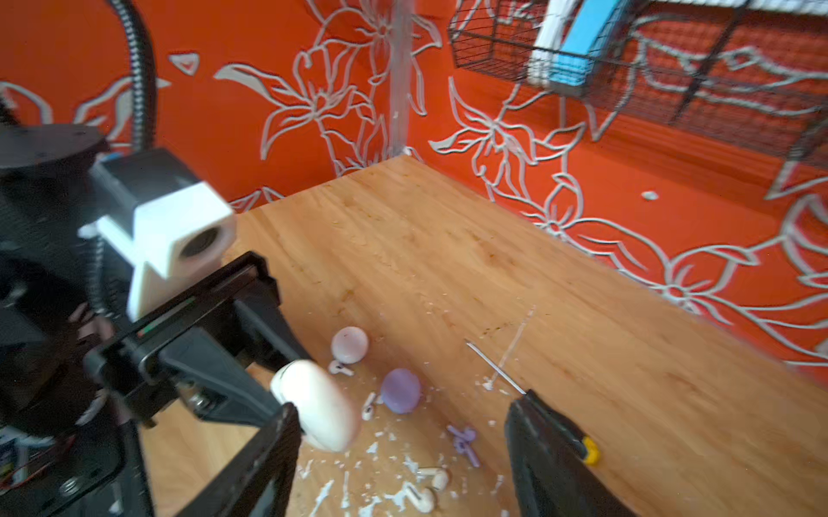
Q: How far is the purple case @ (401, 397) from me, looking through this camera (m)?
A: About 0.349 m.
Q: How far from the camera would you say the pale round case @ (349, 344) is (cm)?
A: I'd estimate 39.5 cm.
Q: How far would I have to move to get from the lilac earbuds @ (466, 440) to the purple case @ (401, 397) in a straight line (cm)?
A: Straight line: 8.6 cm.
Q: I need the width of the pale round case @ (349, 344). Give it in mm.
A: 52 mm, roughly.
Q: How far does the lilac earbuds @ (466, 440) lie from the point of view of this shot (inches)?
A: Its depth is about 13.1 in.
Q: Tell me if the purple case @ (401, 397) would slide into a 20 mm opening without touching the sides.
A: no
